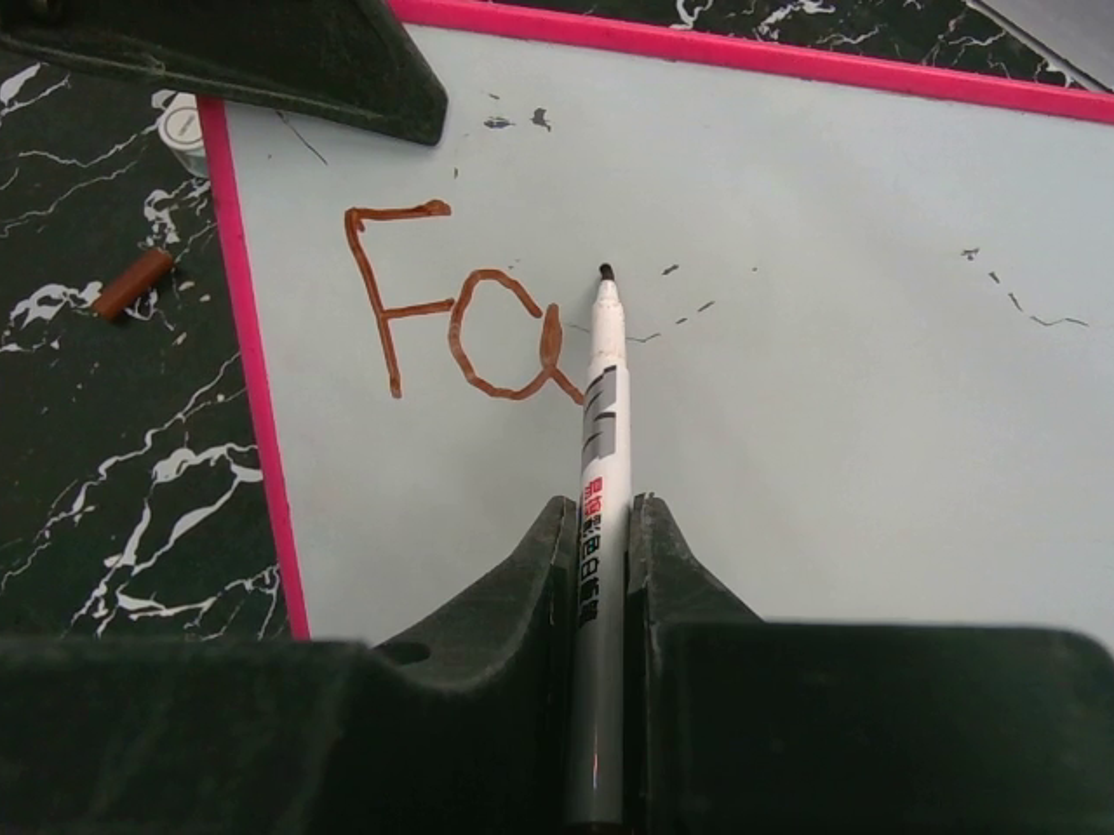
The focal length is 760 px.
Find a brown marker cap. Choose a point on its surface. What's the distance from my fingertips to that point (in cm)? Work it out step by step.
Where the fingertips would meet: at (606, 514), depth ~ 14.9 cm
Brown marker cap: at (150, 268), depth ~ 37.0 cm
Ahead = object depth - fingertip depth = 37.0 - 14.9 = 22.1 cm
Right of the fingertips ~ -23.8 cm
Down from the fingertips ~ -9.5 cm
Straight-line distance = sqrt(ahead**2 + right**2 + down**2) = sqrt(22.1**2 + (-23.8)**2 + (-9.5)**2) = 33.8 cm
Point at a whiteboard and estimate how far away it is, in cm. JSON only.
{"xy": [1006, 343], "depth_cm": 20.3}
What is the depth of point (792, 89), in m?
0.169
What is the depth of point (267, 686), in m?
0.032
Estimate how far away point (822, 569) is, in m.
0.247
